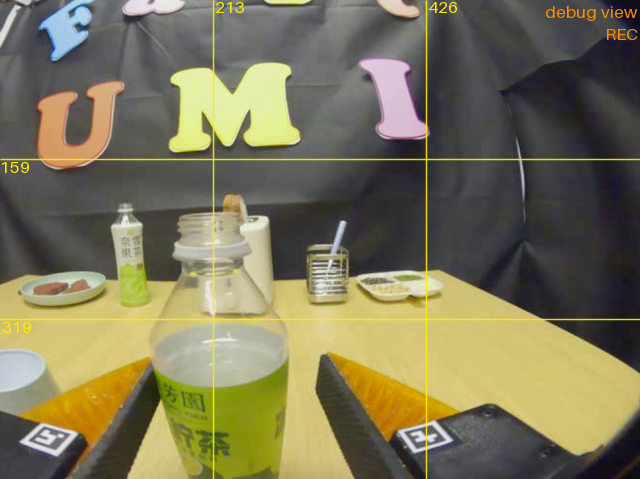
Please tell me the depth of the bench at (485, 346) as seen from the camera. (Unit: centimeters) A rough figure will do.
Roughly 36cm.

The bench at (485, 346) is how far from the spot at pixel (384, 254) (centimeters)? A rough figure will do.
roughly 50cm

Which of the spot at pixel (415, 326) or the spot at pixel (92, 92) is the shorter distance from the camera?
The spot at pixel (415, 326), by the look of it.

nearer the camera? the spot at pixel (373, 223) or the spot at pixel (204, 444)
It looks like the spot at pixel (204, 444) is nearer.

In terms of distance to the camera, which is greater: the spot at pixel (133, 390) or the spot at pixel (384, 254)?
The spot at pixel (384, 254) is deeper.

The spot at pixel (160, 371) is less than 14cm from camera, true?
yes

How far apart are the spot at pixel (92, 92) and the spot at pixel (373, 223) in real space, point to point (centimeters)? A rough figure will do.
Around 94cm, point to point.

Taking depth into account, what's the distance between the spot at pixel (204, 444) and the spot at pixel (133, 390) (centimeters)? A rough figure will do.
~4cm

